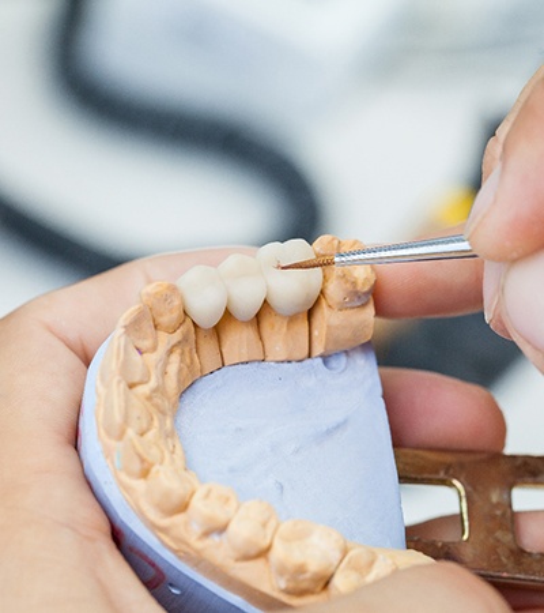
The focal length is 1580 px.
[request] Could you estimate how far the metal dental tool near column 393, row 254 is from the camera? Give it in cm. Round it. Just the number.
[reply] 26
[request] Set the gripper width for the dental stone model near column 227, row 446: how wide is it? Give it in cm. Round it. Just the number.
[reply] 6
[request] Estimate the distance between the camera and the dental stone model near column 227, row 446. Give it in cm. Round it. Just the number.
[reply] 27
